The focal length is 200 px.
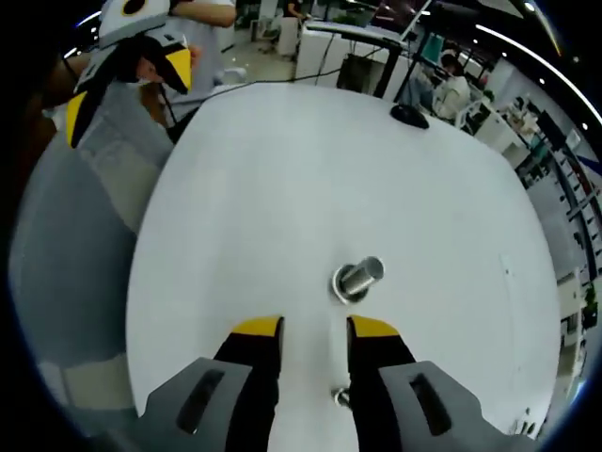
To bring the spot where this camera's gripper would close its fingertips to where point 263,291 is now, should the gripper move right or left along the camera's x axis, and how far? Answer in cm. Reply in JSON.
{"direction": "left", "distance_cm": 4.5}

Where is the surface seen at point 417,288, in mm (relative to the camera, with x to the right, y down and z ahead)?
(125, 67, 198)

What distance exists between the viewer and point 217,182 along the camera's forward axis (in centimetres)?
22.6

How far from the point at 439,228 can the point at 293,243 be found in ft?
0.695

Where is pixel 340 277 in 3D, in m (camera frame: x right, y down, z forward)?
(0.031, 0.044, 0.182)

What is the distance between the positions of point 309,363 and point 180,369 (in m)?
0.126

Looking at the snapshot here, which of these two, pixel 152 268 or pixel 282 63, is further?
pixel 282 63

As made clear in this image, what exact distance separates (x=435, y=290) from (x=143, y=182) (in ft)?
1.335

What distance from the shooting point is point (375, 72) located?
128.7 centimetres

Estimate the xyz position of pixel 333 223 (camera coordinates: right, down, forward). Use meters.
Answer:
(0.029, -0.007, 0.221)

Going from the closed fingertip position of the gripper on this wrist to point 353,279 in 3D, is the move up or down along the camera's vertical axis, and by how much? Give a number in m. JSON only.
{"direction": "up", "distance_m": 0.023}

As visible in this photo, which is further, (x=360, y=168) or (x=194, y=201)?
(x=360, y=168)

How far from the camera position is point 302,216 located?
0.219 meters

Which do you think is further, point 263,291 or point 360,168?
point 360,168

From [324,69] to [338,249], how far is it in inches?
67.59

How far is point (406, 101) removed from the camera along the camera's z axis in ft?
4.182

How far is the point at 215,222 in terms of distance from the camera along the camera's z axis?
0.201 metres

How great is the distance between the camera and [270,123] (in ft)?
0.968

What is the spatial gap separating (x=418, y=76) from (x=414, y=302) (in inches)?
71.03

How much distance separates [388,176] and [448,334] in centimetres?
23.6

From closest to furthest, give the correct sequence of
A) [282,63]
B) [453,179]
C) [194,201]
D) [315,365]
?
[315,365]
[194,201]
[453,179]
[282,63]

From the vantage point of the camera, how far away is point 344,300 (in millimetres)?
176

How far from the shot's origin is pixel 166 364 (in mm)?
122

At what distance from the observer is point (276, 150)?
0.868 ft

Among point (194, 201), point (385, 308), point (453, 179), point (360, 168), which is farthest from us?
point (453, 179)

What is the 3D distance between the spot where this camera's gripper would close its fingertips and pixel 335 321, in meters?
0.056

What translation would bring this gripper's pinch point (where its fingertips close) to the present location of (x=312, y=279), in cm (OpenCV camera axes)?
(0.1, -1.5, 6.3)
